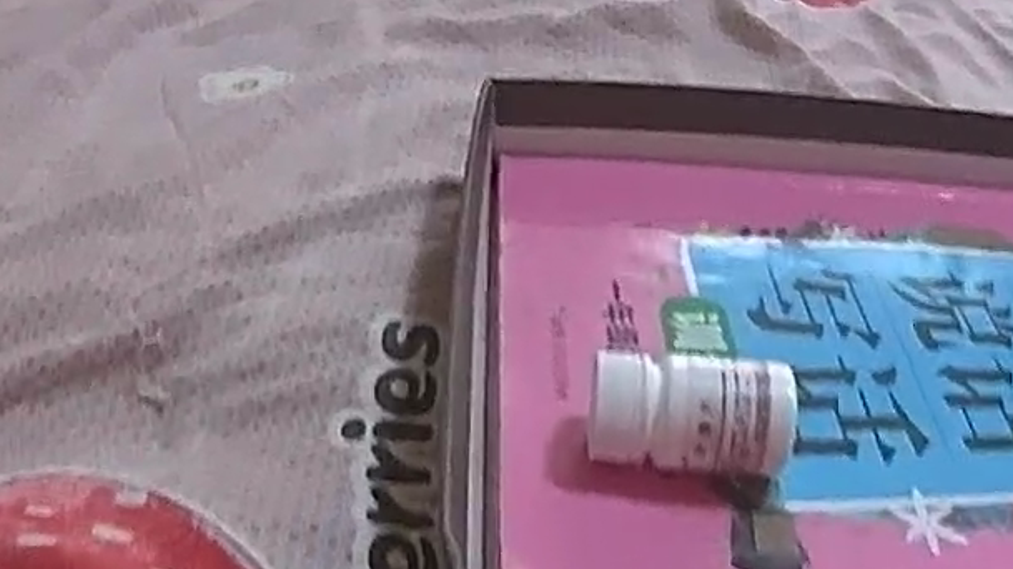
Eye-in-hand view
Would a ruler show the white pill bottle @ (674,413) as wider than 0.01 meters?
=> yep
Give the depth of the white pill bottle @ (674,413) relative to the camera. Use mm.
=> 232 millimeters
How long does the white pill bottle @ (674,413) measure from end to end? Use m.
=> 0.047 meters
